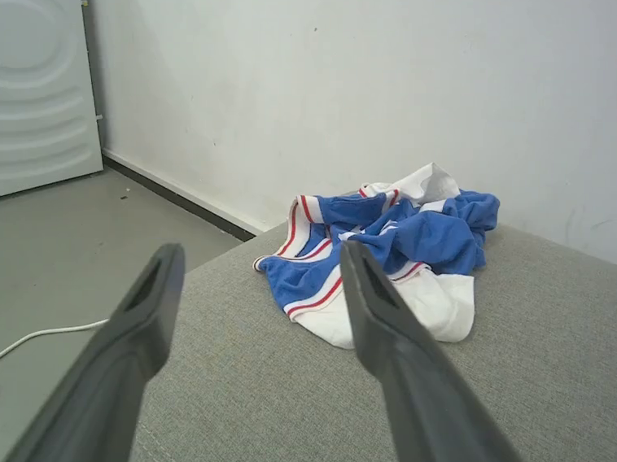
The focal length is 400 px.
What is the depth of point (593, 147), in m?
0.561
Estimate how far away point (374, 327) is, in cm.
8.0
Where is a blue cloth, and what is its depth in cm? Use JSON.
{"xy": [436, 236], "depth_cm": 39.2}
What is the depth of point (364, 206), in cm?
44.4
